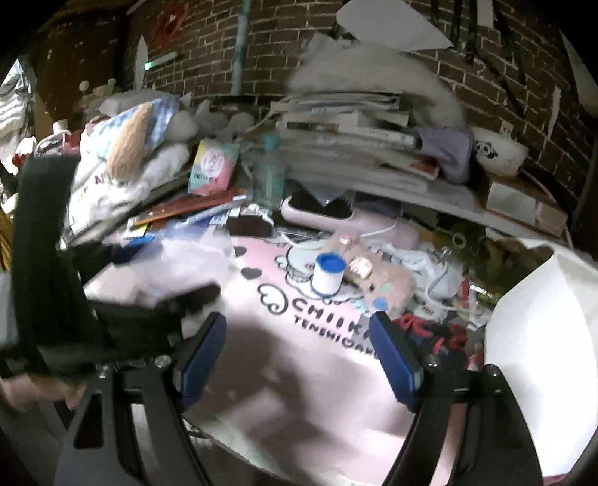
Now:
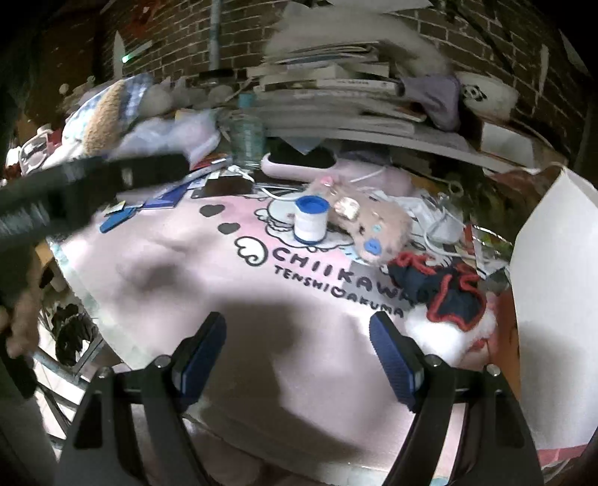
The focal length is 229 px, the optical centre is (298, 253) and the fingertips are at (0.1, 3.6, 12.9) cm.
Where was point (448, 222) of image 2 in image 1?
[448, 276]
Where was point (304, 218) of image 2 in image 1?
[322, 273]
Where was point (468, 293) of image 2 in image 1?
[457, 351]
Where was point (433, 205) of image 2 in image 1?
[437, 260]
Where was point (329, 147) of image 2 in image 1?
[346, 197]
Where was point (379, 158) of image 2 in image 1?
[392, 210]
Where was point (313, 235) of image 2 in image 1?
[329, 289]
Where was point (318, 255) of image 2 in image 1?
[332, 307]
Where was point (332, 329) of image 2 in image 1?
[341, 374]
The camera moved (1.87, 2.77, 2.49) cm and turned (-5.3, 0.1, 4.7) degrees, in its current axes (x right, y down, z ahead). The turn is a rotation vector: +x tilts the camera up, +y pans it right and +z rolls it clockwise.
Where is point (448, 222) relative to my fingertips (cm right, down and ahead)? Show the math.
Match in image 1: (448, 276)
Lens distortion: too large to triangulate
Depth ~ 23.2 cm
Right of the camera ~ 18.0 cm
Down from the camera ~ -3.7 cm
Offset = (right, down, depth) - fingertips = (18.0, -3.7, 23.2) - (0.1, 3.6, 12.9) = (17.9, -7.3, 10.3) cm
Is that point where the fingertips would close? no
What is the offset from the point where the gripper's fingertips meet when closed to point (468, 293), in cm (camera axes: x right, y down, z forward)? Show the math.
Match in image 1: (457, 351)
Lens distortion: too large to triangulate
Depth ~ 11.5 cm
Right of the camera ~ 10.9 cm
Down from the camera ~ 2.5 cm
Offset = (right, down, depth) - fingertips = (10.9, 2.5, 11.5) - (0.1, 3.6, 12.9) = (10.8, -1.1, -1.4) cm
Is that point where the fingertips would close? no
